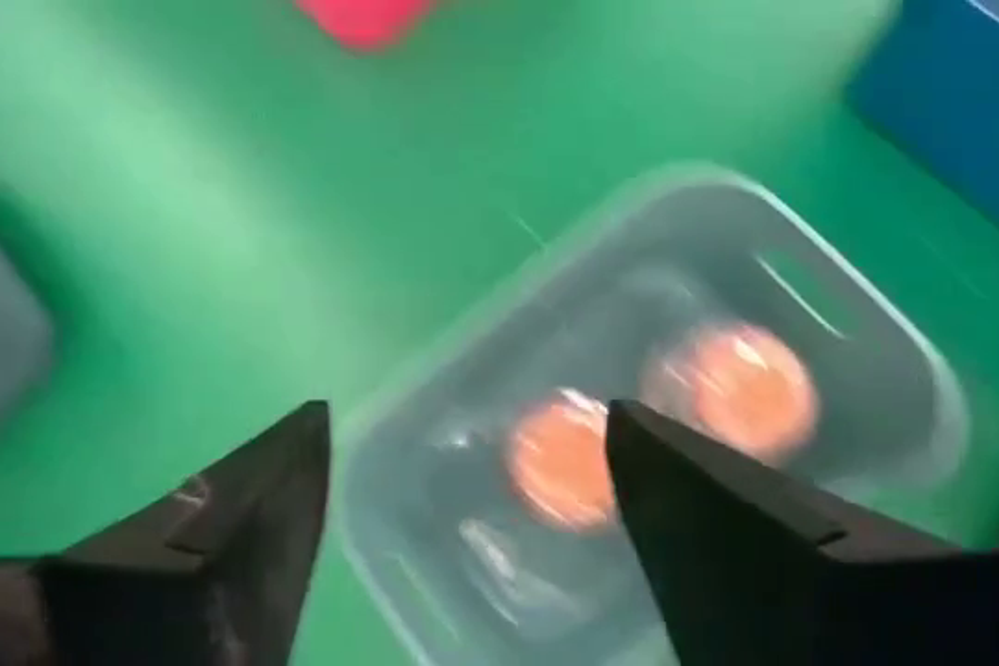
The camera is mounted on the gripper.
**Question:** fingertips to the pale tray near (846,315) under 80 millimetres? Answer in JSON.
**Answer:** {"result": false}

